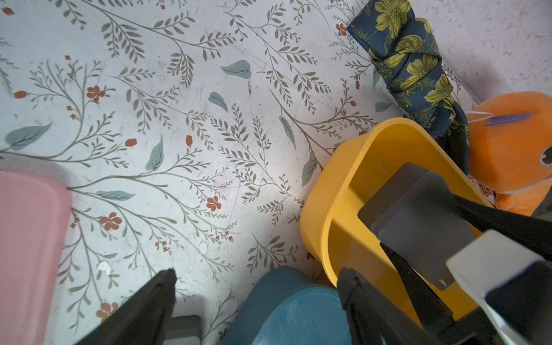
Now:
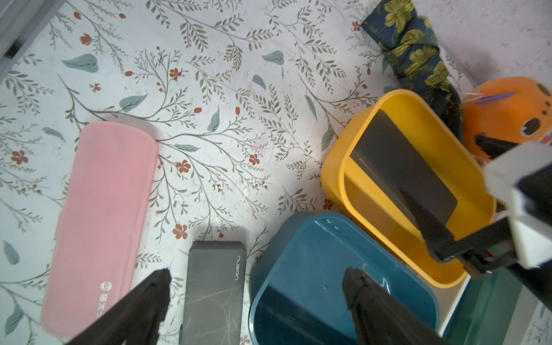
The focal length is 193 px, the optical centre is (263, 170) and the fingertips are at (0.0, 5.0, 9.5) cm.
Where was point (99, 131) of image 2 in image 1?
out of view
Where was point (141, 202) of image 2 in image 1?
[39, 283]
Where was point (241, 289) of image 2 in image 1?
out of view
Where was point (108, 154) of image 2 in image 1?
out of view
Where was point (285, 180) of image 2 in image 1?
[256, 227]
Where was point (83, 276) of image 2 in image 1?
out of view
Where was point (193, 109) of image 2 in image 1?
[124, 141]
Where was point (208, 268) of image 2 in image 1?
out of view
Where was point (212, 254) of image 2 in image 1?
out of view
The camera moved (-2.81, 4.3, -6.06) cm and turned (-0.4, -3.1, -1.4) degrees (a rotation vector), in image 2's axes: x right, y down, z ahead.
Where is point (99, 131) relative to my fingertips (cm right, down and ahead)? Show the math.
Match in image 1: out of view, so can't triangulate
Depth ≈ 20.4 cm
Right of the camera ≈ -17.2 cm
Down from the camera ≈ -3.9 cm
From the fingertips = (right, down, depth) - fingertips = (-17.2, -3.9, 20.4) - (0.0, 5.0, 9.5) = (-17.2, -8.9, 10.9) cm
Is that point where the fingertips would close? no
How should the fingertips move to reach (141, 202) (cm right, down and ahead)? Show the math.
Match in image 1: (39, 283)
Lens distortion: small
With the camera's turn undone = (39, 283) rotated by (0.4, 3.1, 1.4) degrees = (60, 270)
Shift in x = 60 - 141 = -81 px
Pixels from centre = 60 - 263 = -203 px
Depth = (focal length * move right - pixels from centre * move ahead) / shift = (193 * (-2.81) - (-203) * (-6.06)) / (-81) = (-542.33 - 1230.18) / (-81) = -1772.51 / (-81) = 21.9 cm
Right of the camera ≈ -13.7 cm
Down from the camera ≈ 3.4 cm
From the fingertips = (right, down, depth) - fingertips = (-13.7, 3.4, 21.9) - (0.0, 5.0, 9.5) = (-13.7, -1.6, 12.4) cm
Is that point where the fingertips would close? no
